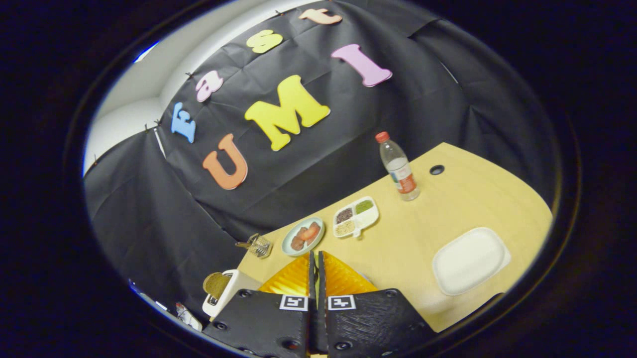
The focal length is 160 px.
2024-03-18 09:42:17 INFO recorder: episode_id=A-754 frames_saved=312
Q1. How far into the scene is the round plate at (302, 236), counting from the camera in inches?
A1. The round plate at (302, 236) sits about 23.2 in away.

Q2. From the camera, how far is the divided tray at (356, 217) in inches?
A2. It's roughly 20.4 in from the lens.

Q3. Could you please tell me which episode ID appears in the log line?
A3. A-754

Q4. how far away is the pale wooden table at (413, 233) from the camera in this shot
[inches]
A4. It's about 12.8 in away.

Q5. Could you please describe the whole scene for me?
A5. A gripper with black parts and orange fingers reaches towards a pale table holding a bottle, a plate of food, a divided tray and a white tray. Behind the table, a black cloth backdrop is decorated with colourful letters that read "Fast UMI".

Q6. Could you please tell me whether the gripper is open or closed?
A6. The gripper looks closed or very nearly closed, with its two fingers close together.

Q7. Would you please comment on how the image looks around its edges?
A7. The edges are black, with the scene showing inside a rounded fisheye view.

